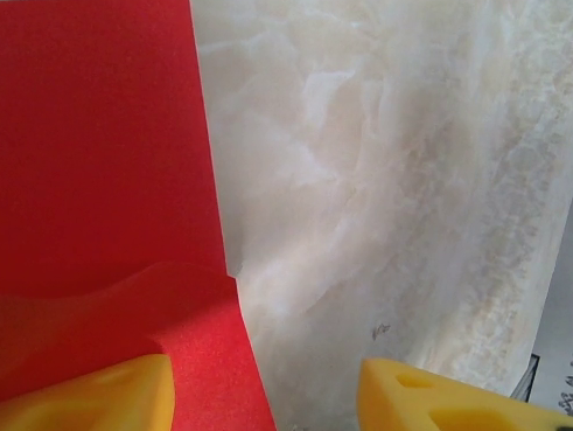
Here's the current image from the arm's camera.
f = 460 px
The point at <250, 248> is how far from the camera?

It's about 10.9 centimeters away.

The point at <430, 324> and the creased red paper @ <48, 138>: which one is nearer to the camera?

The creased red paper @ <48, 138>, it seems.

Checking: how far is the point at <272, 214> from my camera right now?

11.2 centimeters from the camera.

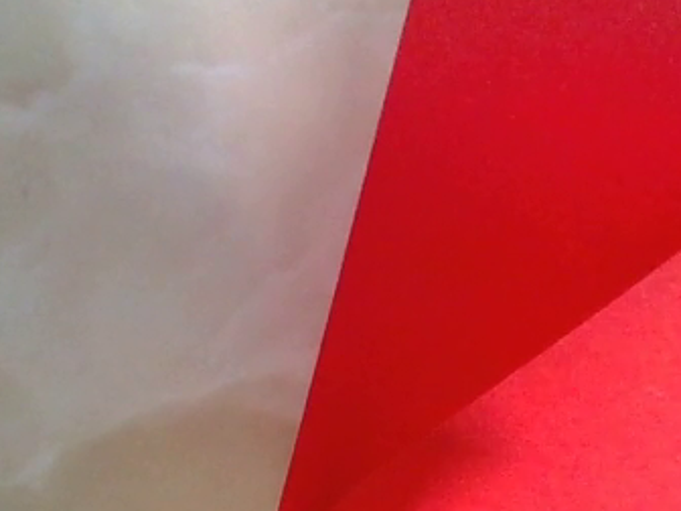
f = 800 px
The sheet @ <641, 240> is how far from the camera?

It's about 9.7 centimeters away.

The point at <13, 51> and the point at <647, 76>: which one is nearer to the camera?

The point at <13, 51>, it seems.

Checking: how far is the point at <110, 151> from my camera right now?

6.3 centimeters from the camera.

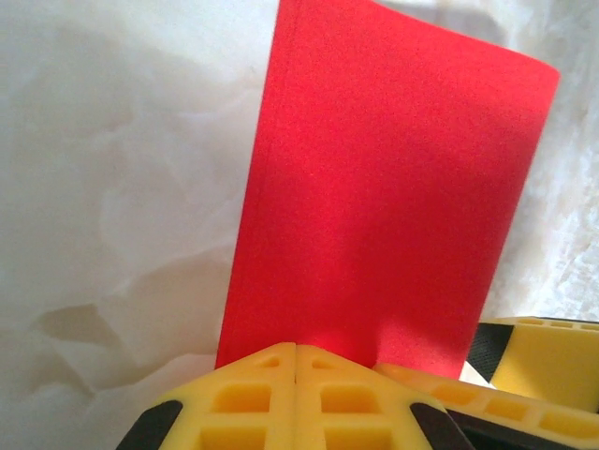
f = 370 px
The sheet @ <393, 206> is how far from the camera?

It's about 10.5 centimeters away.

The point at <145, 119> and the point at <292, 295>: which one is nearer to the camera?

The point at <145, 119>, it seems.

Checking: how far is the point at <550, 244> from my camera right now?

21.3 centimeters from the camera.

